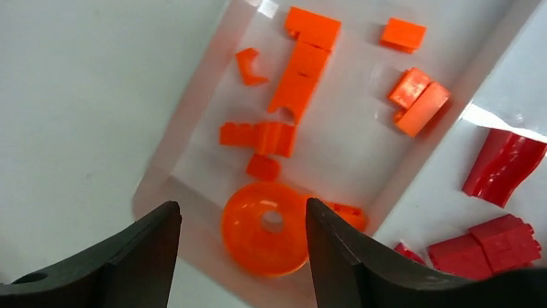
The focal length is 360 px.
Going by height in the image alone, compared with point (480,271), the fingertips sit higher.
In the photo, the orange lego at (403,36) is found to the right of the gripper.
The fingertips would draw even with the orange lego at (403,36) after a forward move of 0.059 m.
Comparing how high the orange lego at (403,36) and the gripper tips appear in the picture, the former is higher.
